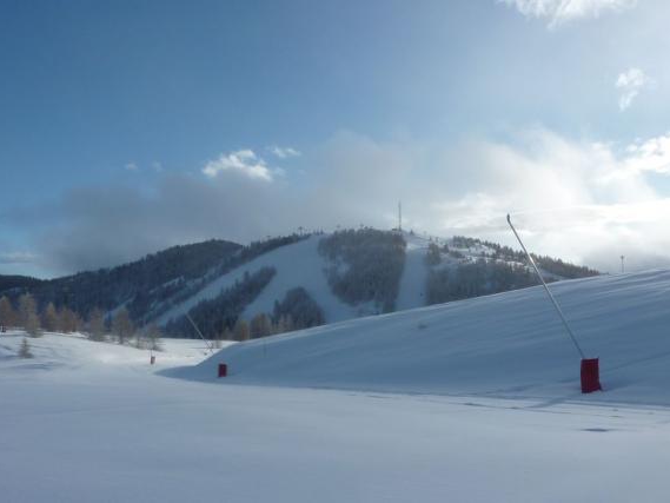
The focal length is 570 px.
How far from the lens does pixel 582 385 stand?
606 inches

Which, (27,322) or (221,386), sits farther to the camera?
(27,322)

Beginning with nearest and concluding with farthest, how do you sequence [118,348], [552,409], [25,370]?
[552,409], [25,370], [118,348]

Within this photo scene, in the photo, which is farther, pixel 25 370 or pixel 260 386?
pixel 25 370

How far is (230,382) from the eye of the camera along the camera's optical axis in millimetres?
28556

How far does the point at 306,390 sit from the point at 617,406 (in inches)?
381

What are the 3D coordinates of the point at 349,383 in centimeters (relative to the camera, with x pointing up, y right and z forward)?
(-539, 56, 2317)

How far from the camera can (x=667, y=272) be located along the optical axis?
28.4 metres

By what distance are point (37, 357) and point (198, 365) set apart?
2507 centimetres

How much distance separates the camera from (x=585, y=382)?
15336 millimetres

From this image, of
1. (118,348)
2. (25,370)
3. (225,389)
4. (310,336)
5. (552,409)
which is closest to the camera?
(552,409)

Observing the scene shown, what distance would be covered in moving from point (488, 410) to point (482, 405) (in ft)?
4.49

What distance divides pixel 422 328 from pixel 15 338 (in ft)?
182

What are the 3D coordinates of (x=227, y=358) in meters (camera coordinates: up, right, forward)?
(-6.99, -7.03, 36.71)

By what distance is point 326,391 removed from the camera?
18771 mm

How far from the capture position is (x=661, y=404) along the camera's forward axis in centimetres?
1327

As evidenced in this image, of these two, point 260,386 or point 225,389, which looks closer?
point 225,389

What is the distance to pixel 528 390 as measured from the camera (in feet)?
54.5

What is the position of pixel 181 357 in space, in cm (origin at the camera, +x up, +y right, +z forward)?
(-1353, -1962, 7157)

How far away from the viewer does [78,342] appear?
2591 inches

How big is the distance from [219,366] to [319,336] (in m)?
6.31

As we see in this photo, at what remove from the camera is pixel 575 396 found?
15006 mm

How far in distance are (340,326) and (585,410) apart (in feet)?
82.8
